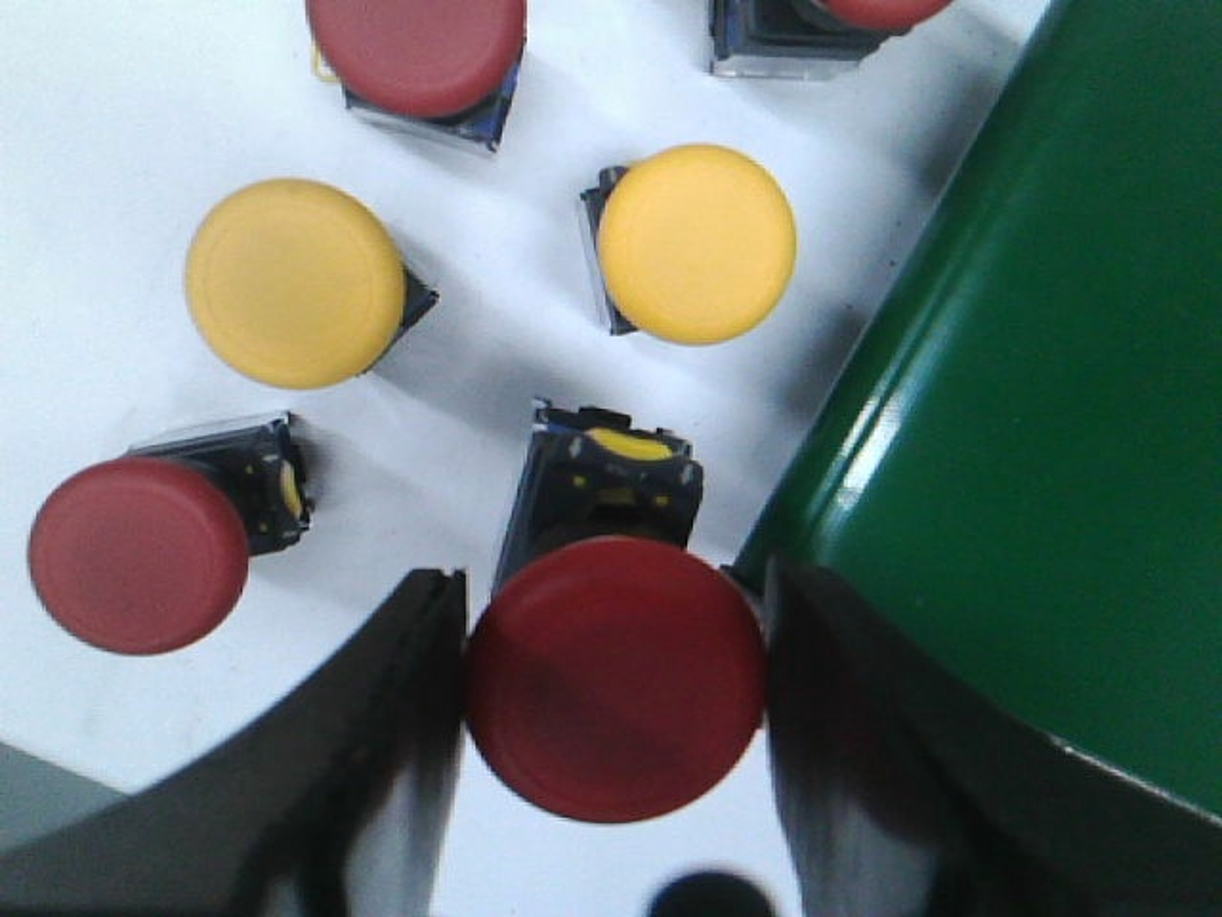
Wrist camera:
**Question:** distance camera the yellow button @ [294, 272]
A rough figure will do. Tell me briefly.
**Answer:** In this image, the depth of the yellow button @ [294, 272] is roughly 17 centimeters.

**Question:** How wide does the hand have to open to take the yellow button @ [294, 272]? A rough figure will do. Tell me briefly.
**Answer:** The breadth of the yellow button @ [294, 272] is about 4 centimeters.

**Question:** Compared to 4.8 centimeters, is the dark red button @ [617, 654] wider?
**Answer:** No.

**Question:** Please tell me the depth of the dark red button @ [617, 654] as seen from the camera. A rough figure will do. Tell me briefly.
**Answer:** The depth of the dark red button @ [617, 654] is 12 centimeters.

